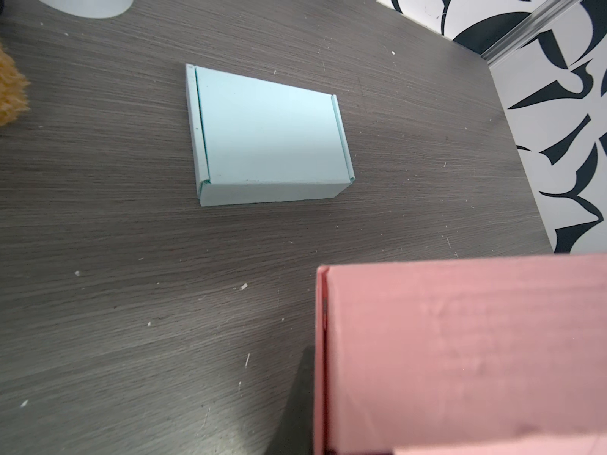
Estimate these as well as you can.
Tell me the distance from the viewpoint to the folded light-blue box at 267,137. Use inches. 9.3
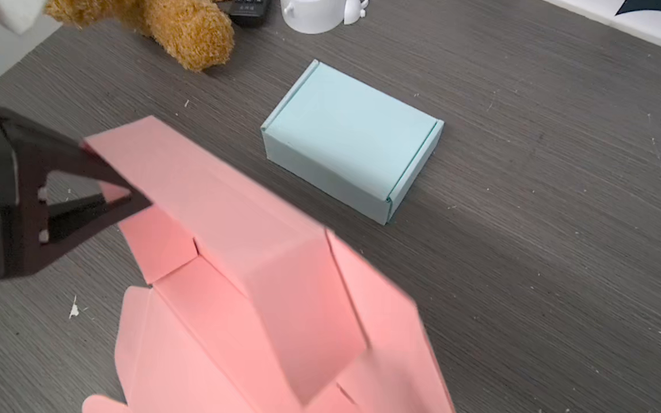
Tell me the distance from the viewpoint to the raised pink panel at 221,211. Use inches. 5.8
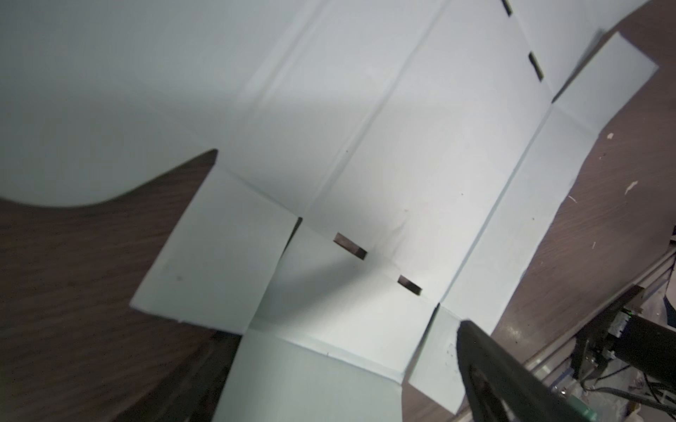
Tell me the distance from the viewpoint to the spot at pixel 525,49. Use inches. 5.4
